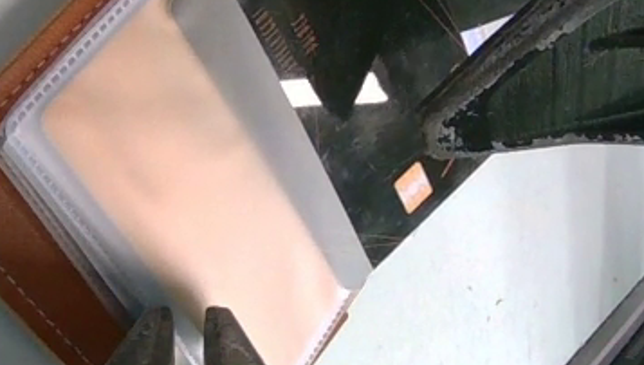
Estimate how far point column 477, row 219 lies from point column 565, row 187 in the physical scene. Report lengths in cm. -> 7.9cm
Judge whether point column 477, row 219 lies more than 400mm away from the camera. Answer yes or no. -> no
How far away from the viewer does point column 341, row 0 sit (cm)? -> 15.6cm
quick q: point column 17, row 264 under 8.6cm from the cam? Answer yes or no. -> no
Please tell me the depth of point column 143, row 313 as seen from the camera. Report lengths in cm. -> 13.6cm
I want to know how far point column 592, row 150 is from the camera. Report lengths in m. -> 0.352m
